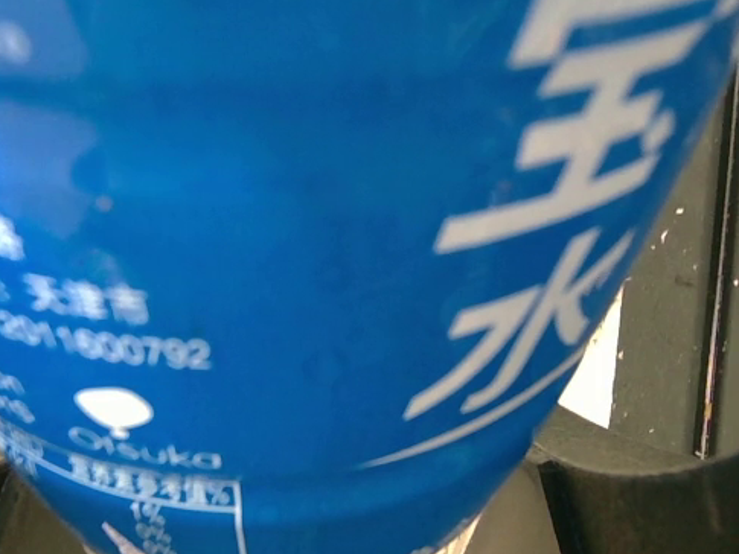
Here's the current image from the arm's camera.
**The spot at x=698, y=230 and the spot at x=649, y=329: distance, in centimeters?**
4.5 cm

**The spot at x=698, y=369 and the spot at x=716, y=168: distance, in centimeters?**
8.2 cm

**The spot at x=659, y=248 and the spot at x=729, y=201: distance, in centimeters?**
3.2 cm

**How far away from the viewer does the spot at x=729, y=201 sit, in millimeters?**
246 mm

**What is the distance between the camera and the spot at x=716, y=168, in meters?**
0.248 m

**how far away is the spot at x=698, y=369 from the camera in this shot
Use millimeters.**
248 mm

